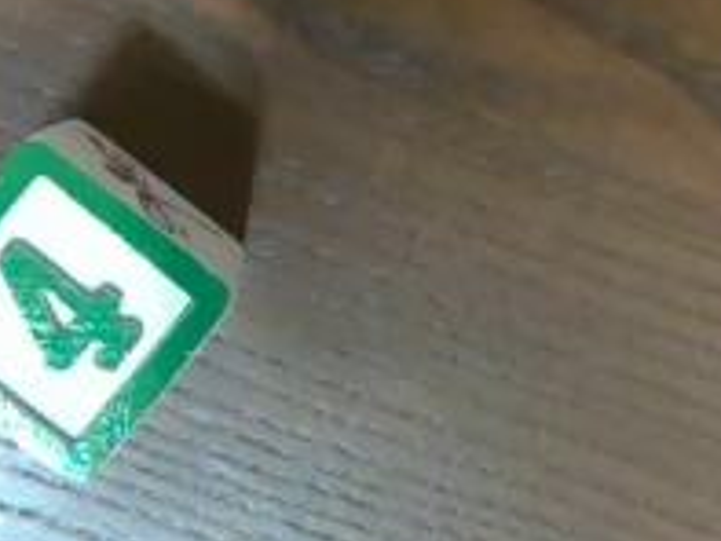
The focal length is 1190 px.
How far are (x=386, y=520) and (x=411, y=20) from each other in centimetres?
7.2

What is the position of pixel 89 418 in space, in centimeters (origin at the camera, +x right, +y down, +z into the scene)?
(-3.1, 1.7, 13.8)

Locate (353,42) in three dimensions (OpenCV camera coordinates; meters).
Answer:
(-0.001, -0.031, 0.161)

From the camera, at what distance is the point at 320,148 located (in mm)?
164

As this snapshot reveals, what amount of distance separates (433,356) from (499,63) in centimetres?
4.2

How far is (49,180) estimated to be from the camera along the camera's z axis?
5.21 inches

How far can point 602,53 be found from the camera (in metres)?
0.164

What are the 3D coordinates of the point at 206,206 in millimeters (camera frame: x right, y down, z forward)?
(-21, -9, 164)

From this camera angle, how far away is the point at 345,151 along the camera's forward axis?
0.537ft

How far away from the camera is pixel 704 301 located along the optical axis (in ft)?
0.562

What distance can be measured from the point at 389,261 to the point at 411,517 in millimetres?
38

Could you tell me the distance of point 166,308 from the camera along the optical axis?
0.136m

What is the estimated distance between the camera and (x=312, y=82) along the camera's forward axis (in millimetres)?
162

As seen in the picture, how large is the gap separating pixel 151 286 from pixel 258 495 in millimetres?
49

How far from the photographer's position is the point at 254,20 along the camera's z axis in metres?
0.160

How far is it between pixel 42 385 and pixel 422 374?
0.057 m

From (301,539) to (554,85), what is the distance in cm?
7.4

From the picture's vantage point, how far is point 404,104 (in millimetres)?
163
